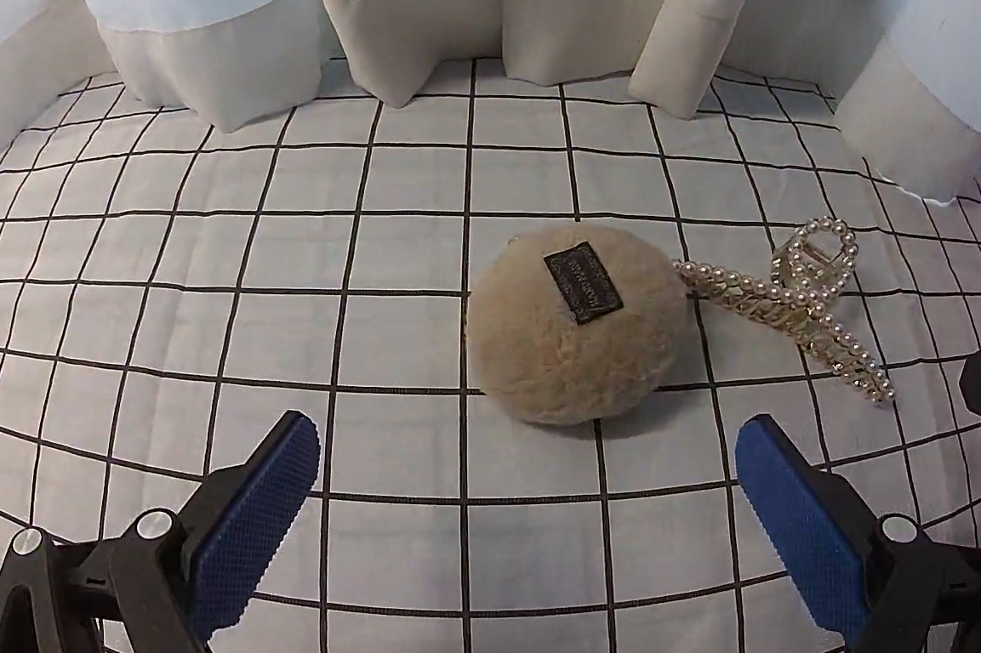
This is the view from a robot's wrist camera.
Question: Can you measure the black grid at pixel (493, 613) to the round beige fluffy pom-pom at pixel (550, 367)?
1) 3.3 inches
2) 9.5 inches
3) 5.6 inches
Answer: 1) 3.3 inches

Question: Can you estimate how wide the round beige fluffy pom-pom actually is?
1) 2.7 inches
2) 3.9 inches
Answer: 1) 2.7 inches

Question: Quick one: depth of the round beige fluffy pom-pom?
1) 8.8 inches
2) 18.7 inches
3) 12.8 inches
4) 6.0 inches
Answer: 4) 6.0 inches

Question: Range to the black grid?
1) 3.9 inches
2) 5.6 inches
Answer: 2) 5.6 inches

